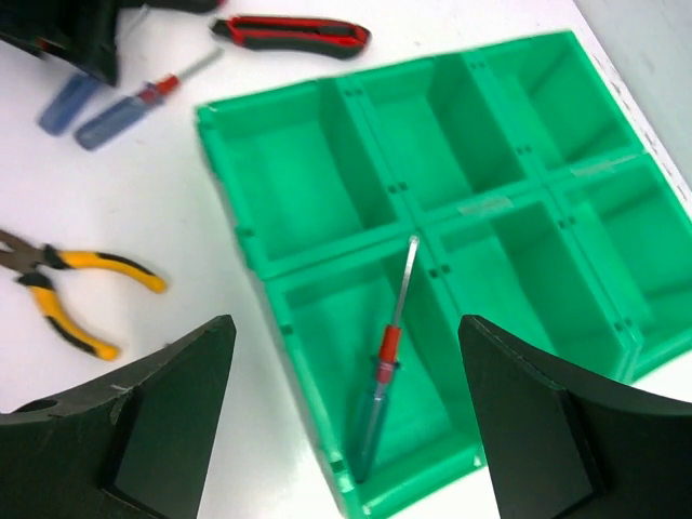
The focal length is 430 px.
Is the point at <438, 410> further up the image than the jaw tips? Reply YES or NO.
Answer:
NO
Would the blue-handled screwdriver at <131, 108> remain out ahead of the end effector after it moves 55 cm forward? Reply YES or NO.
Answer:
NO
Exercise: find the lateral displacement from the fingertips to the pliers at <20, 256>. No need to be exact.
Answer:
25 cm left
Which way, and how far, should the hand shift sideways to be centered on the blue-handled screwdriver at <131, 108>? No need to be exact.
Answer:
19 cm left
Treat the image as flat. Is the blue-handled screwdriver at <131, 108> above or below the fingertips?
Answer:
above
